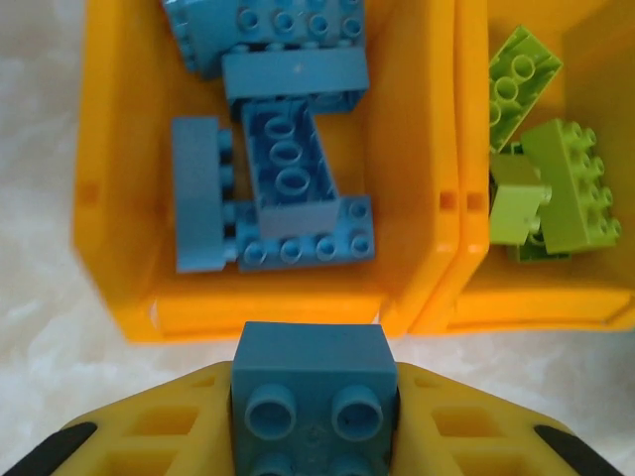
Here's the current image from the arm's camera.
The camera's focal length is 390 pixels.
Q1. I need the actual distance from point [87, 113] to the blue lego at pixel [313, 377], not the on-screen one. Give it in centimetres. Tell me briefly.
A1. Straight line: 10.1 cm.

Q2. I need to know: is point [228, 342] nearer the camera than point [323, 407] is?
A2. no

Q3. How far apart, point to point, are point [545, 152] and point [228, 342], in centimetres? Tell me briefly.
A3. Straight line: 18.4 cm.

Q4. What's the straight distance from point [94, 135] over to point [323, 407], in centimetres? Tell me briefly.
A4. It's about 10.1 cm.

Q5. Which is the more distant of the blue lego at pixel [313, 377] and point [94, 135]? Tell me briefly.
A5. Point [94, 135] is the farther one.

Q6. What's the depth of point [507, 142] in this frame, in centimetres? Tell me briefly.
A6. 21.3 cm from the camera.

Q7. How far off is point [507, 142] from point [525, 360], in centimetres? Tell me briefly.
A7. Estimated: 12.3 cm.

